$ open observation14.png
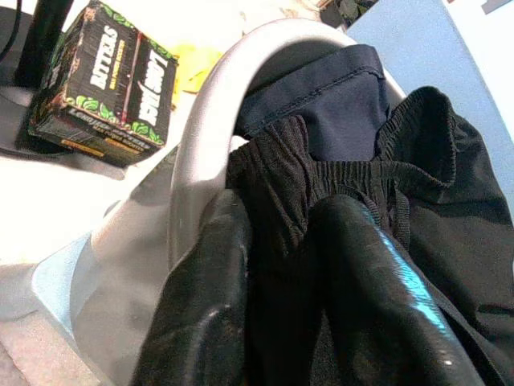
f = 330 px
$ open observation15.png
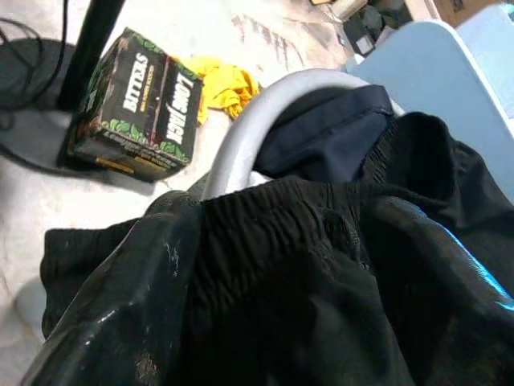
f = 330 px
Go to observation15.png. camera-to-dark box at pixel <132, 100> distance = 628 mm
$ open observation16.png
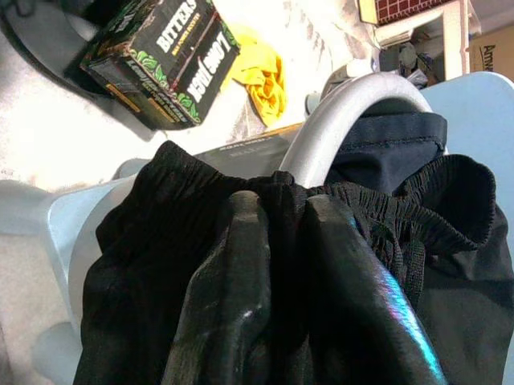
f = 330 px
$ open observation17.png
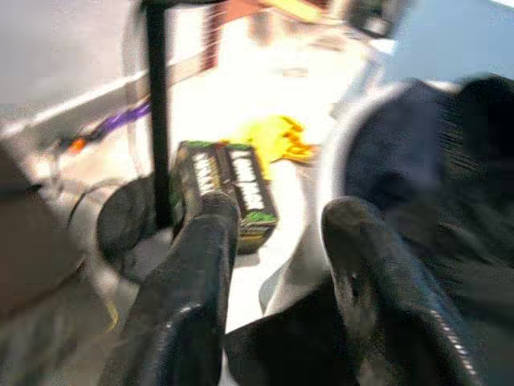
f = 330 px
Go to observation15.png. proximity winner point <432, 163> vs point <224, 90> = point <432, 163>
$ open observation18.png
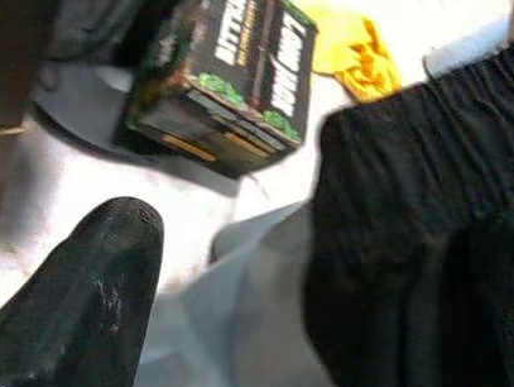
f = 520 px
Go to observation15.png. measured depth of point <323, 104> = 241 mm
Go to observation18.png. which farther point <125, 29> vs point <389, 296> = point <125, 29>
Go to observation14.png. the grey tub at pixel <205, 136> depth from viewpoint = 106 mm
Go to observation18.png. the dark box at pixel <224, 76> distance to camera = 657 mm
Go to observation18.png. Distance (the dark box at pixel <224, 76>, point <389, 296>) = 584 mm
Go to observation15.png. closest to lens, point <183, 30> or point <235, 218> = point <235, 218>
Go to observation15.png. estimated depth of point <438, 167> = 239 mm
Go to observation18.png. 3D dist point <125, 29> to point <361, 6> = 648 mm
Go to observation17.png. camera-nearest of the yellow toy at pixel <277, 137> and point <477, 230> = point <477, 230>
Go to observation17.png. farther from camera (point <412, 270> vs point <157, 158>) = point <157, 158>
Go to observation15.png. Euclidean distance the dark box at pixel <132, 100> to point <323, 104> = 502 mm
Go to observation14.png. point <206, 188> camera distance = 100 mm
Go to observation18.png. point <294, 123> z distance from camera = 719 mm
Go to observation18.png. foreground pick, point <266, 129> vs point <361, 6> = point <266, 129>
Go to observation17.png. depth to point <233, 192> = 733 mm
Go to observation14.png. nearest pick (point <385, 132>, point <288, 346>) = point <288, 346>
